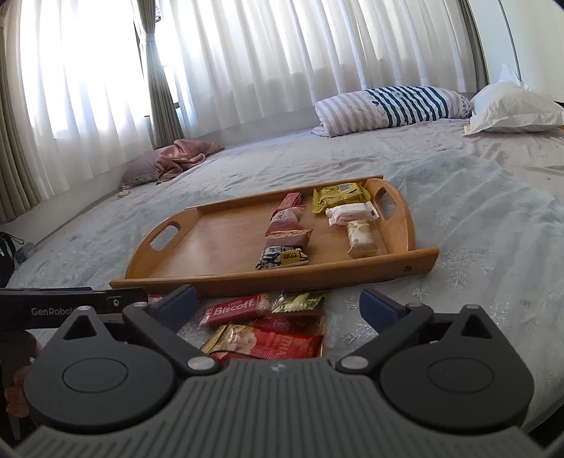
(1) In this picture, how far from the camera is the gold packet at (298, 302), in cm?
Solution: The gold packet at (298, 302) sits about 19.3 centimetres away.
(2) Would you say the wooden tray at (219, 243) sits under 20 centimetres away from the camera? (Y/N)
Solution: N.
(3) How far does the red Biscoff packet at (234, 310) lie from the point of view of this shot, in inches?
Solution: Depth: 8.4 inches.
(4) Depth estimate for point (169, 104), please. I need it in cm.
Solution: It's about 160.1 centimetres away.
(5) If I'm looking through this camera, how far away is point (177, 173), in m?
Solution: 1.173 metres or so.
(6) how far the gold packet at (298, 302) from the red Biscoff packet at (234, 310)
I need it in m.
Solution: About 0.058 metres apart.
